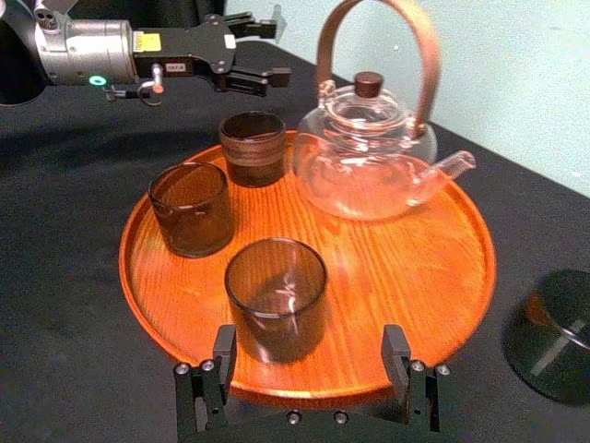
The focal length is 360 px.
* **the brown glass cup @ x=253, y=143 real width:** 6cm
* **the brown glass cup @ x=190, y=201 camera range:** 35cm
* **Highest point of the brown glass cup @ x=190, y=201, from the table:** 6cm
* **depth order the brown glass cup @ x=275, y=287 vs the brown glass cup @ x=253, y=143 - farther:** the brown glass cup @ x=253, y=143
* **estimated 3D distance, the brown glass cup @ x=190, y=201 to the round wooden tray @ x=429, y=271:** 23cm
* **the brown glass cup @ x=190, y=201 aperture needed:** 6cm
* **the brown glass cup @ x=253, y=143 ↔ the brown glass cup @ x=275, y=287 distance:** 15cm
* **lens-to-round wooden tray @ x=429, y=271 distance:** 31cm
